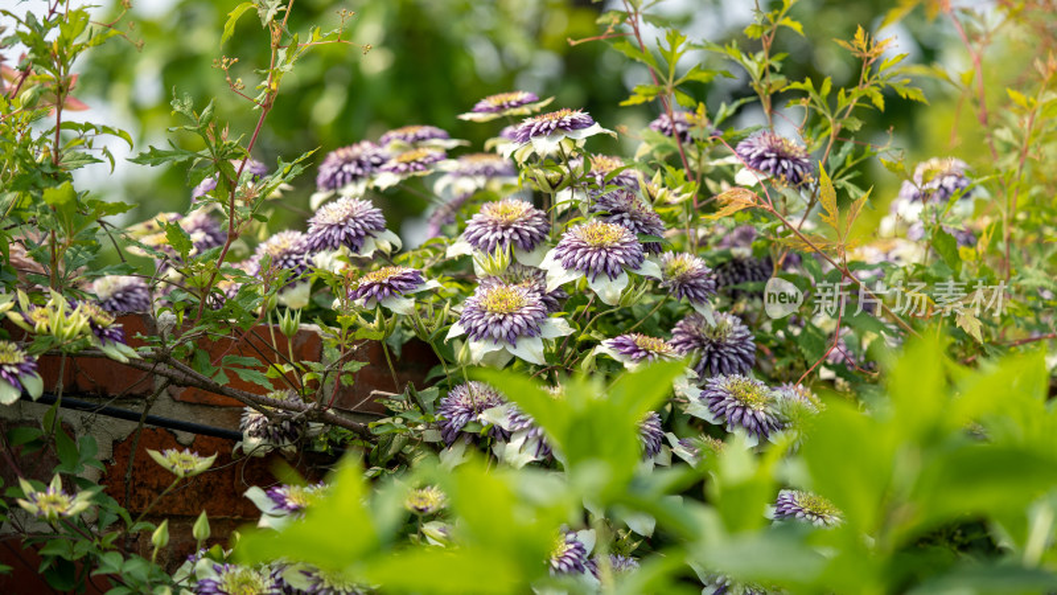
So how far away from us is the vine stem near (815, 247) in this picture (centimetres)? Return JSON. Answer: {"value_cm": 98.0}
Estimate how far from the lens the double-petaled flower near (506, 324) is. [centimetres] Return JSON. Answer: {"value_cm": 91.5}
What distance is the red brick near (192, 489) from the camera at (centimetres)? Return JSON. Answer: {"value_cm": 98.6}
